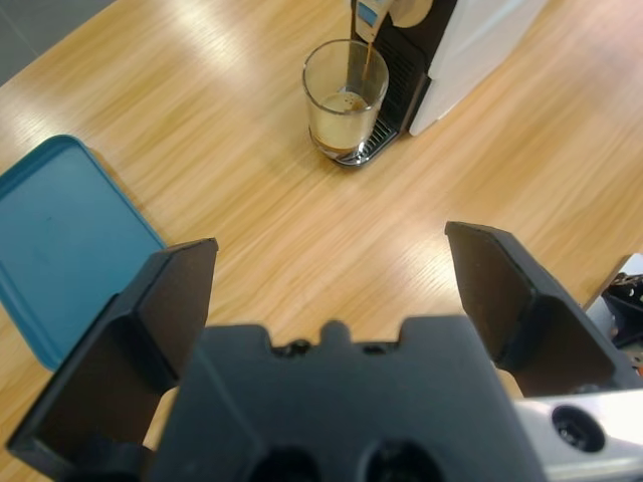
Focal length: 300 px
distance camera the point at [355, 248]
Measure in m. 0.336
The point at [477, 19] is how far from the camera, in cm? 21.6
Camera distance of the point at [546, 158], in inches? 14.1
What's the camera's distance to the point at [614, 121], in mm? 367
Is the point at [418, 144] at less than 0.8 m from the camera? Yes
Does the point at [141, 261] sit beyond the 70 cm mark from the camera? No
